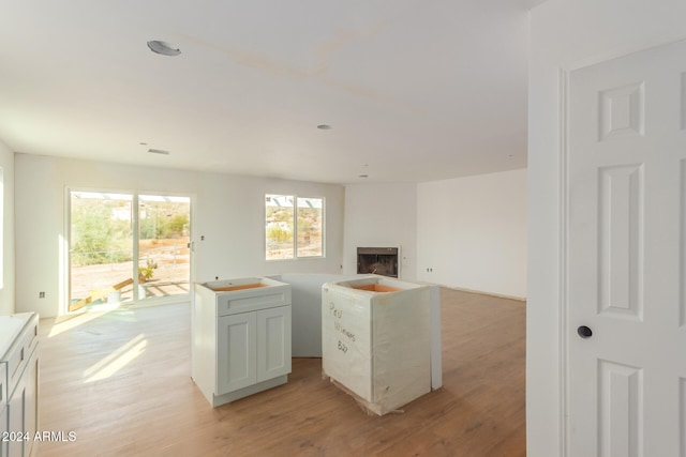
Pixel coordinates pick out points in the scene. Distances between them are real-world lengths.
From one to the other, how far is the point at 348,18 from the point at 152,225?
5398 mm

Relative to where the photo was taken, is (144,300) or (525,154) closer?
(525,154)

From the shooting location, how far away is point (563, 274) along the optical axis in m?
1.41

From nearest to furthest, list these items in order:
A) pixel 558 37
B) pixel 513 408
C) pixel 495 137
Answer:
pixel 558 37 < pixel 513 408 < pixel 495 137

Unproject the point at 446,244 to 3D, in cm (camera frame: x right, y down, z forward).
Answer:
(233, 36, 705)

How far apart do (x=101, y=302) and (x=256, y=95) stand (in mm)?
4915

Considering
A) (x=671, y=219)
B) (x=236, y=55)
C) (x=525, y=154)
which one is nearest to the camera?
(x=671, y=219)

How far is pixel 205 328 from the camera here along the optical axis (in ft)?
8.33

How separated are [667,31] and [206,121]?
323cm

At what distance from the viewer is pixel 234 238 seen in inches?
251

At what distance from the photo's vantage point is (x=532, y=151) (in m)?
1.53

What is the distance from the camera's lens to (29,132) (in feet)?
11.4

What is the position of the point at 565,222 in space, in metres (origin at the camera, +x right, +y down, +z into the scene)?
(1.00, -0.03, 1.41)

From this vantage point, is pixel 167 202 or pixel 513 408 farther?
pixel 167 202

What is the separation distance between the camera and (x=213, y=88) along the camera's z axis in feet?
7.72

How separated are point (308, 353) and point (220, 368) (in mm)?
1154

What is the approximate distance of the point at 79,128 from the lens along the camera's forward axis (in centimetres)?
334

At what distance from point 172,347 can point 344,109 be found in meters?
3.25

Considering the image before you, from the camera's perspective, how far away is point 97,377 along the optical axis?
2.89 metres

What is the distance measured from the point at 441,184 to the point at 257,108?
17.4ft

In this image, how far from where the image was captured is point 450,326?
4398 millimetres

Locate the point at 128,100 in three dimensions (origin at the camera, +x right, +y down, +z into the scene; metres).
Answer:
(-1.76, -1.05, 2.56)

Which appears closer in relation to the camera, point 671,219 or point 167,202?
point 671,219
